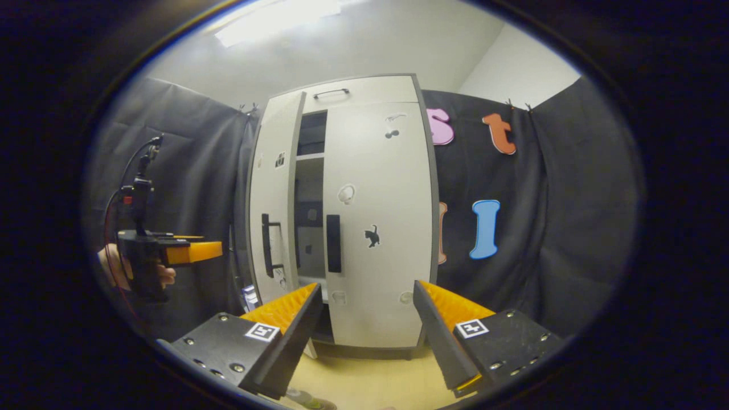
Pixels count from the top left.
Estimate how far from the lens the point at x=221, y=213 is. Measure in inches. 29.9 inches
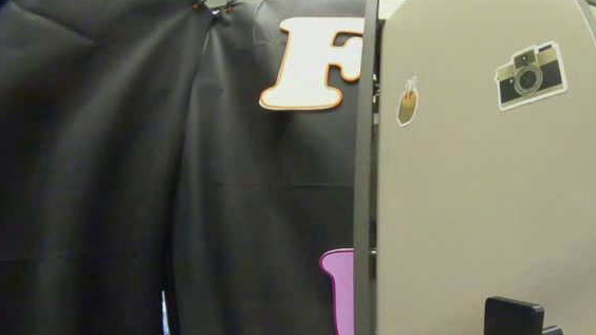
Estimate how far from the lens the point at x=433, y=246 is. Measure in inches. 8.5 inches
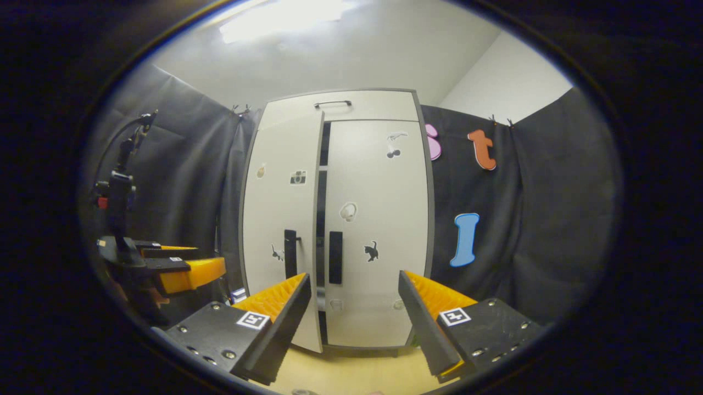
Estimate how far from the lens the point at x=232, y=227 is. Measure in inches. 30.6 inches
